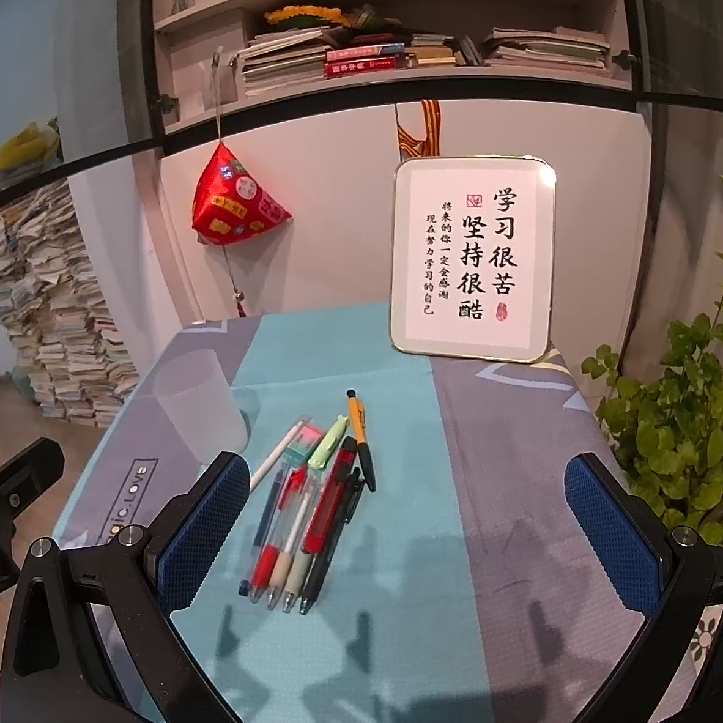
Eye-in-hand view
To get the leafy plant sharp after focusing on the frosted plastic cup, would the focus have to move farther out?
yes

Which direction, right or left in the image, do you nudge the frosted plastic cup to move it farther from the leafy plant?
left

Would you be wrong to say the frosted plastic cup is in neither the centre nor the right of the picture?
no

